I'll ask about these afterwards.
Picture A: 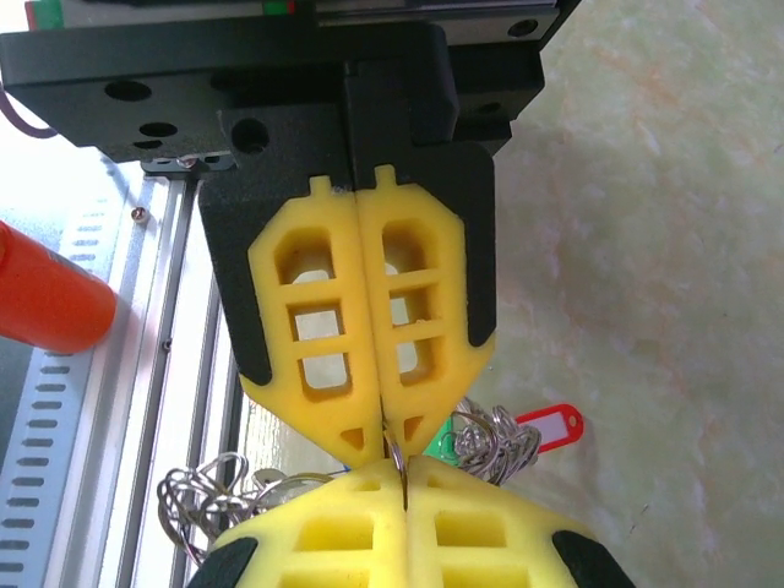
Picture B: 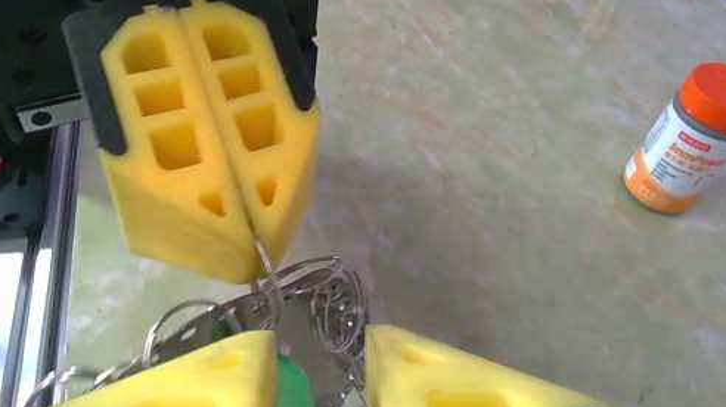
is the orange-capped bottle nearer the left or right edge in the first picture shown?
left
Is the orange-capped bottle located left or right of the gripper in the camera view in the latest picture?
right
